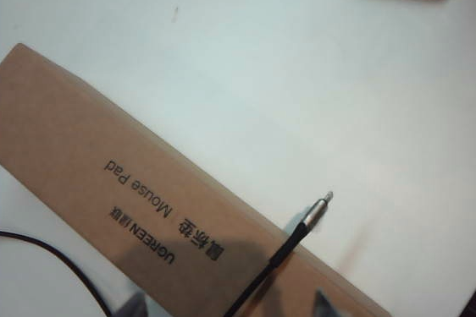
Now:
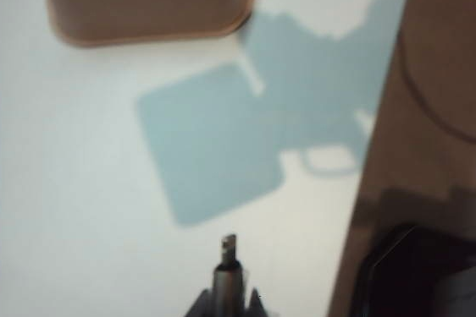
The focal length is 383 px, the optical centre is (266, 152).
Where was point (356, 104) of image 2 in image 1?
out of view
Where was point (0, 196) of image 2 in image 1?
[214, 20]
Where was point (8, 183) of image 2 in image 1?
[223, 9]
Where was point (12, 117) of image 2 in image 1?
out of view
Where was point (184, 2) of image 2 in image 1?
out of view
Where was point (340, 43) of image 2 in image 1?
out of view
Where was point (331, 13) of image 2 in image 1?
out of view
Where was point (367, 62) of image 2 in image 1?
out of view
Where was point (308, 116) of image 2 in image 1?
out of view
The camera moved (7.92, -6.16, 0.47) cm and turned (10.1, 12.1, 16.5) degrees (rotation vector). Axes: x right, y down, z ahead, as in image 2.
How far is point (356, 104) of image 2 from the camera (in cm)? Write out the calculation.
Match in image 1: out of view, so can't triangulate
Depth ~ 33.2 cm
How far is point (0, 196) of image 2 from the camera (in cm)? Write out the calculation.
Match in image 1: (214, 20)
Lens distortion: small
With the camera's turn undone = (214, 20) rotated by (-10.1, -12.1, -16.5) degrees = (105, 118)
Shift in x = 105 - 0 = 105 px
Pixels from centre = 105 - 266 = -161 px
Depth = (focal length * move right - pixels from centre * move ahead) / shift = (383 * 7.92 - (-161) * 0.47) / 105 = (3033.36 - (-75.67)) / 105 = 3109.03 / 105 = 29.6 cm
